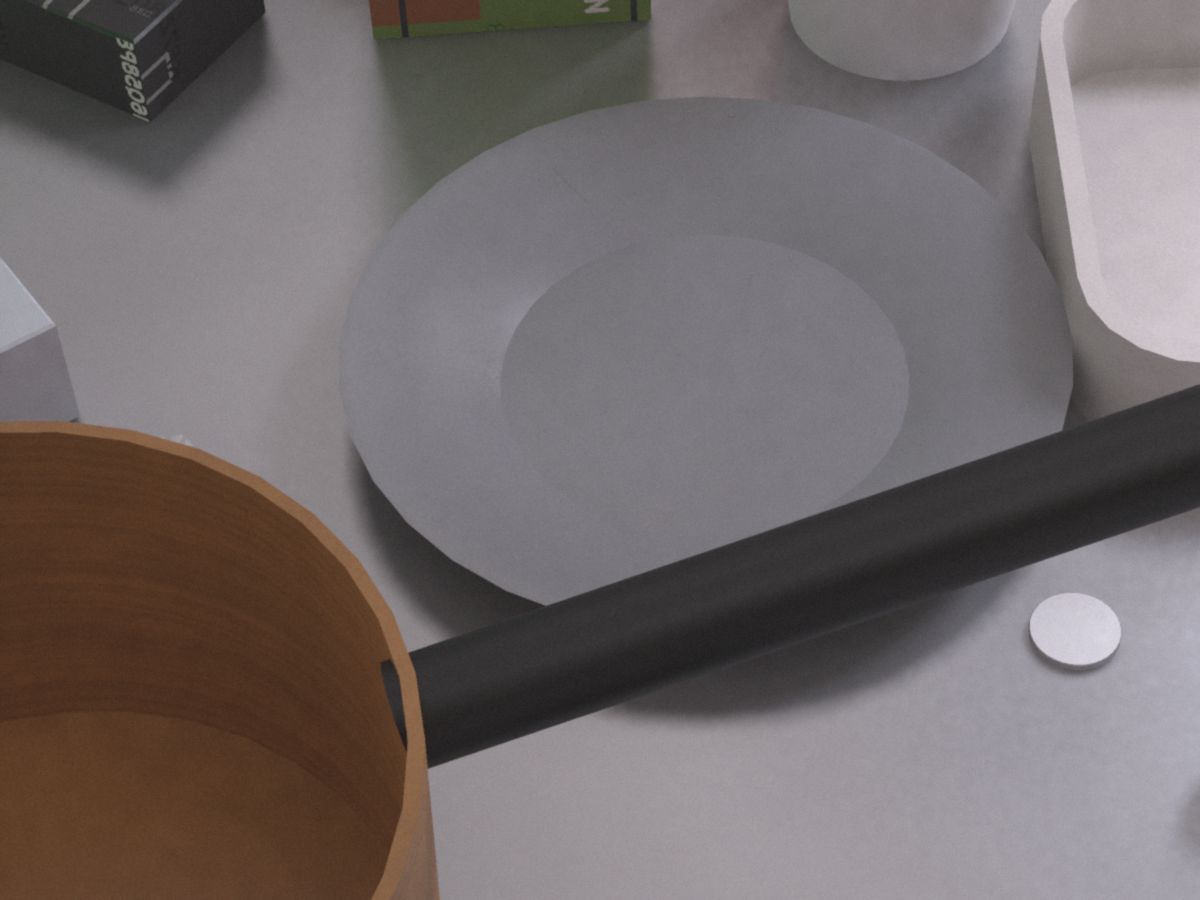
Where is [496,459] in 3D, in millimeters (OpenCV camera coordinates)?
(-25, 2, 647)

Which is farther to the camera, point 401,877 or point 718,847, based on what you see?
point 718,847

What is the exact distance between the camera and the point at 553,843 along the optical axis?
0.584m

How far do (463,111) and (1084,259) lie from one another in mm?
185

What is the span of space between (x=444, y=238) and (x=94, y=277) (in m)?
0.093

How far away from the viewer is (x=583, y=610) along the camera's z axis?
49.8 cm

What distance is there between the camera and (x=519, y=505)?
0.634 metres

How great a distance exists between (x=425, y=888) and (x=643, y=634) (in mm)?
61

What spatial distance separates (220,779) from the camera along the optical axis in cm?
59.3

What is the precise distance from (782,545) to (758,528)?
0.137m

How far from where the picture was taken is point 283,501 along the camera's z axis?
20.66 inches

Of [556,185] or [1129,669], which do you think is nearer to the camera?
[1129,669]

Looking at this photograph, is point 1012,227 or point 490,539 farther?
point 1012,227

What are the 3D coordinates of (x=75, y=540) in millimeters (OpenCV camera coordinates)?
(-108, 19, 563)

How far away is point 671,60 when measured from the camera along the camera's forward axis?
75.0 cm

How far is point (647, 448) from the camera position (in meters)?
0.652

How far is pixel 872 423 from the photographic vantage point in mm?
655

